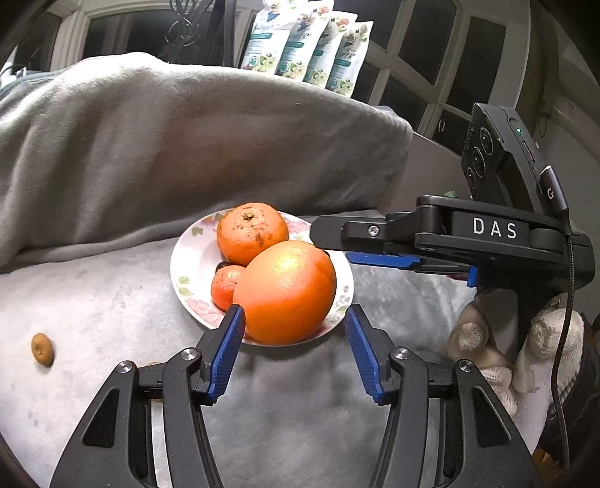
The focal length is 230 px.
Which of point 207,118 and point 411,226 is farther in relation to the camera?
point 207,118

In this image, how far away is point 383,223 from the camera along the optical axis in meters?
0.102

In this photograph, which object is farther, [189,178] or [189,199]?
[189,199]

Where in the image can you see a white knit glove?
(488, 349)

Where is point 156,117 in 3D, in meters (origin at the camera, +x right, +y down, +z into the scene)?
(-0.127, -0.121, 0.157)

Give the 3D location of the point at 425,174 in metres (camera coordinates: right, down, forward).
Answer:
(0.328, -0.191, 0.497)

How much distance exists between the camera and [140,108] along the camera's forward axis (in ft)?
0.472

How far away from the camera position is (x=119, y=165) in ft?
0.542

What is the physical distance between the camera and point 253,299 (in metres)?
0.134

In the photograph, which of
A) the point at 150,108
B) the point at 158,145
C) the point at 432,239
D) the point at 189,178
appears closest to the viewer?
the point at 432,239

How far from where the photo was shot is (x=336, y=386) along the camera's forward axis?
165 mm

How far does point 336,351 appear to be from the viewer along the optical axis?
193mm

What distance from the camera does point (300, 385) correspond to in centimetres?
16.1

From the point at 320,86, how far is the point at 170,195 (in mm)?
380

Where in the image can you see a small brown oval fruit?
(42, 348)

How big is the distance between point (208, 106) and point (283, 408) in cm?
27.2

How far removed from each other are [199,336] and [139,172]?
0.167m

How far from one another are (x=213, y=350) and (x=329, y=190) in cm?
31.5

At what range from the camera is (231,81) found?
17.9 cm
